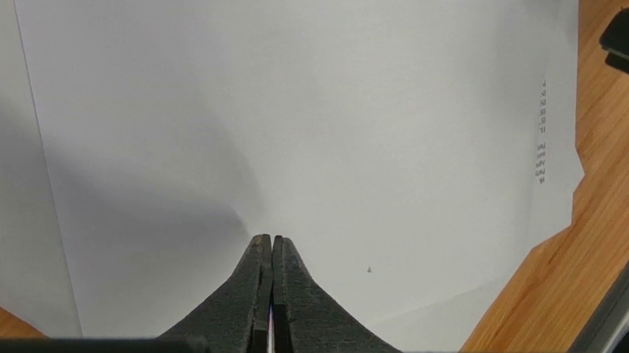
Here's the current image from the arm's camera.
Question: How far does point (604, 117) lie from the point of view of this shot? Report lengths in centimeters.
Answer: 27.7 cm

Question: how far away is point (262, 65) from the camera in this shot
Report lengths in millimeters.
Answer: 152 mm

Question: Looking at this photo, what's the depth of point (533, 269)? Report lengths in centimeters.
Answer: 26.9 cm

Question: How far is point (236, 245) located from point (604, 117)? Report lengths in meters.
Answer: 0.219 m

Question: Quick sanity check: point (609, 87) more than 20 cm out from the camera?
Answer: yes

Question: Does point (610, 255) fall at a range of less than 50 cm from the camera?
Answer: yes

